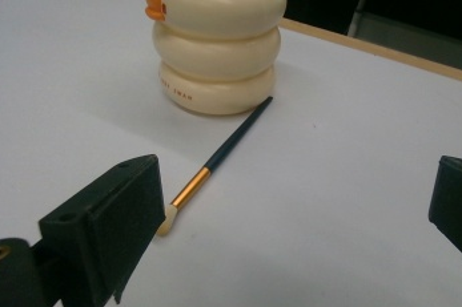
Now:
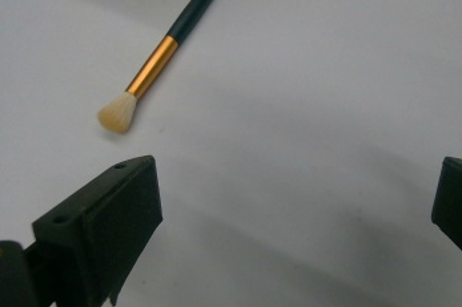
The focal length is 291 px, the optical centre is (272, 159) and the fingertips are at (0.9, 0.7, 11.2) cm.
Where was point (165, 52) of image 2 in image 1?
[201, 178]
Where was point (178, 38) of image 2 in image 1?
[212, 168]
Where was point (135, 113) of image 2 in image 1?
[174, 221]
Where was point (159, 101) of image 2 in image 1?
[193, 214]
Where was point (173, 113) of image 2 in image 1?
[204, 223]
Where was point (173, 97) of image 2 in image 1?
[204, 211]
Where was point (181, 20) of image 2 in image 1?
[216, 156]
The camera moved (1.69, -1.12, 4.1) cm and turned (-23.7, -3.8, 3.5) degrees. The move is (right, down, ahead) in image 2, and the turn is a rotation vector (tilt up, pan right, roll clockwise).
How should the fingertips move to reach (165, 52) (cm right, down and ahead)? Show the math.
Same point in image 1: (201, 178)
Lens distortion: small
Corrected for the turn = (201, 178) rotated by (23.7, 3.8, -3.5) degrees = (215, 58)
Disparity in x = 215 - 165 = 50 px
Pixels from centre = 215 - 272 = -57 px
Depth = (focal length * move right - pixels from centre * move ahead) / disparity = (291 * 1.69 - (-57) * 4.1) / 50 = (491.79 - (-233.7)) / 50 = 725.49 / 50 = 14.5 cm
Right of the camera = (x - centre x) * depth / focal length = (165 - 272) * 14.5 / 291 = -5.3 cm
Down from the camera = (y - centre y) * depth / focal length = (52 - 159) * 14.5 / 291 = -5.3 cm
Offset = (right, down, depth) - fingertips = (-5.3, -5.3, 14.5) - (0.9, 0.7, 11.2) = (-6.2, -6.0, 3.3) cm
Would the fingertips close on that exact spot? no
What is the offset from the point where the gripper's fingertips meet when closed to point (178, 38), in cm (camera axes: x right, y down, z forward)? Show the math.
Same point in image 1: (212, 168)
Lens distortion: small
Corrected for the turn = (212, 168) rotated by (23.7, 3.8, -3.5) degrees = (225, 46)
Disparity in x = 225 - 178 = 47 px
Pixels from centre = 225 - 272 = -47 px
Depth = (focal length * move right - pixels from centre * move ahead) / disparity = (291 * 1.69 - (-47) * 4.1) / 47 = (491.79 - (-192.7)) / 47 = 684.49 / 47 = 14.6 cm
Right of the camera = (x - centre x) * depth / focal length = (178 - 272) * 14.6 / 291 = -4.7 cm
Down from the camera = (y - centre y) * depth / focal length = (38 - 159) * 14.6 / 291 = -6.1 cm
Offset = (right, down, depth) - fingertips = (-4.7, -6.1, 14.6) - (0.9, 0.7, 11.2) = (-5.6, -6.8, 3.4) cm
Would the fingertips close on that exact spot? no
